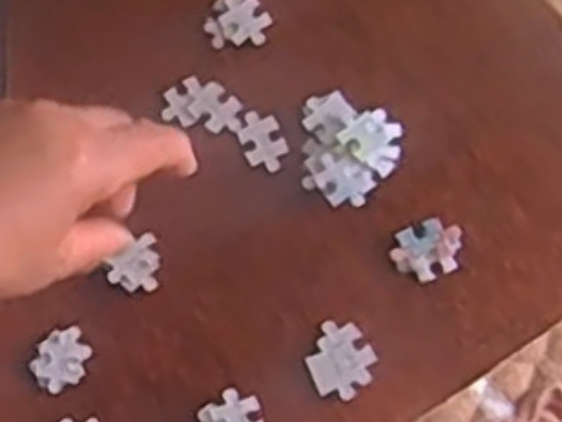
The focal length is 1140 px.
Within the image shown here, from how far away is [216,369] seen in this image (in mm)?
501

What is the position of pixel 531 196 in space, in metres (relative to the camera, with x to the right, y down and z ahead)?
(0.105, -0.006, 0.516)

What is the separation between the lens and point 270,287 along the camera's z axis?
1.679ft

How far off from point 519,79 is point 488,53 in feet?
0.06

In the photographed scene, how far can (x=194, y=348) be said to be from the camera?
0.51 m

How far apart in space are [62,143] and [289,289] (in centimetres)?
14.2

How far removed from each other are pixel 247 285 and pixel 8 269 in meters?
0.13

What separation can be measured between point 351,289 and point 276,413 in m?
0.06

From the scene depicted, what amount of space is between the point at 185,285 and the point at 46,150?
0.13 m

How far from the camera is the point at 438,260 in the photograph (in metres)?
0.51

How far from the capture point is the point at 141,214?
523 mm

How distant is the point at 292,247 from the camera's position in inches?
20.36

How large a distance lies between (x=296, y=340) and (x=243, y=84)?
0.12 m

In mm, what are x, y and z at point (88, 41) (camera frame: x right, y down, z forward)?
(-92, -82, 545)

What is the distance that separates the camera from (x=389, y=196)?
1.699 ft

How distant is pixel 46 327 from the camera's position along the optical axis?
1.673 ft

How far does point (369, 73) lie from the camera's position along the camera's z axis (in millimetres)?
536

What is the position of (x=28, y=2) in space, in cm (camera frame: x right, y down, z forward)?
(-12.4, -10.3, 55.3)
